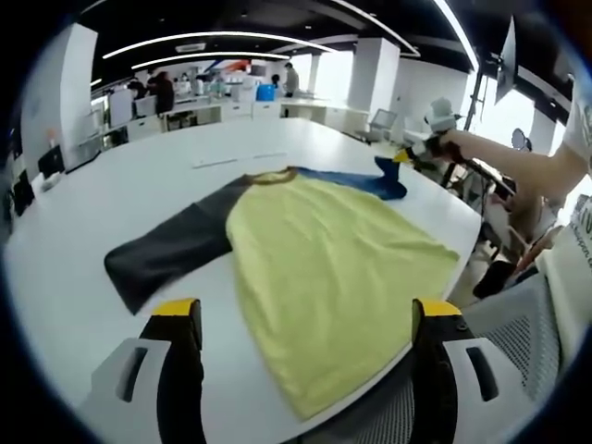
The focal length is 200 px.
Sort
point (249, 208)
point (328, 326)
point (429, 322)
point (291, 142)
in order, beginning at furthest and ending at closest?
point (291, 142)
point (249, 208)
point (328, 326)
point (429, 322)

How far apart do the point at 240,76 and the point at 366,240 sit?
259.91 inches

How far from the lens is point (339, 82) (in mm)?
4209

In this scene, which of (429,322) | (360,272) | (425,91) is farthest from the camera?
(425,91)

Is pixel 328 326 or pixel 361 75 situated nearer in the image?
pixel 328 326

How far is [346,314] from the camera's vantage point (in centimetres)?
20.9

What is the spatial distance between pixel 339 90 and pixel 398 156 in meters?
5.100

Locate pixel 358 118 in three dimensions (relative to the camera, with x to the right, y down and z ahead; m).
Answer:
(0.996, -1.867, 3.210)

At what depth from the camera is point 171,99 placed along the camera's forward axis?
4.921 ft

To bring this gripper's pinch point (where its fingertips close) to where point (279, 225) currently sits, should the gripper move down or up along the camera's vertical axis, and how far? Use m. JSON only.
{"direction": "up", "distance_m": 0.041}

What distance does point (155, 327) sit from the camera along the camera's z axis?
0.064 meters

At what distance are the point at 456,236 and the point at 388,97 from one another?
446.0 centimetres

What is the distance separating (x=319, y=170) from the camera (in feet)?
1.703

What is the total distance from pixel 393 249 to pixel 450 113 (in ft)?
1.000

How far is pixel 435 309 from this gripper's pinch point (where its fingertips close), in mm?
85

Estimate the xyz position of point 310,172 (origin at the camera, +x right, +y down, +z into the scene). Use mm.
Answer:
(14, -117, 480)

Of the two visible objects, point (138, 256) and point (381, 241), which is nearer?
point (138, 256)

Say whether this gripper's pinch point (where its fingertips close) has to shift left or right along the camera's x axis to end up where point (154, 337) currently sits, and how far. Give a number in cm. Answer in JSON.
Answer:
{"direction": "left", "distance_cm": 6.6}

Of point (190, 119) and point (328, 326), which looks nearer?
point (328, 326)

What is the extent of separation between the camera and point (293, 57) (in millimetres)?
4963

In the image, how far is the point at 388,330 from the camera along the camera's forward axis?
191 millimetres

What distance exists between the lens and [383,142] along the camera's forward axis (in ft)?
9.624

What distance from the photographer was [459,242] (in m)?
0.342

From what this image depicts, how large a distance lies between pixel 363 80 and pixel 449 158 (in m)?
4.182

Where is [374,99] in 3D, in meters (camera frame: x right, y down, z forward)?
(1.437, -2.487, 3.335)

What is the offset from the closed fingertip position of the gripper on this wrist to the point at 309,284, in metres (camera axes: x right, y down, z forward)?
(0.008, 0.031, 0.114)

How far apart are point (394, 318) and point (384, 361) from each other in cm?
6.0
